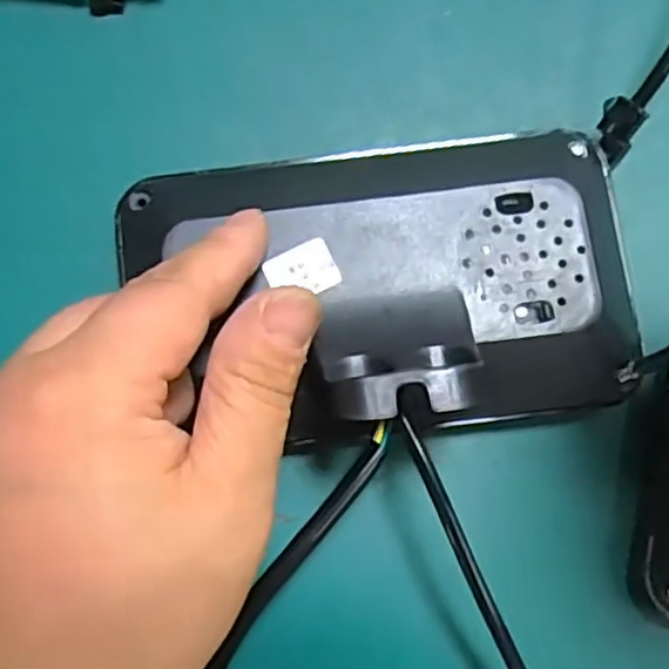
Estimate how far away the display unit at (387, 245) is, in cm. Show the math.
Endpoints: (122, 282), (617, 222)
Real span ≈ 14.4 cm
Apparent span = sqrt((617 - 122)^2 + (282 - 222)^2) = 499 px
Focal length ≈ 730 px
Depth = focal length * real span / apparent span = 730 * 14.4 / 499 = 21.1 cm
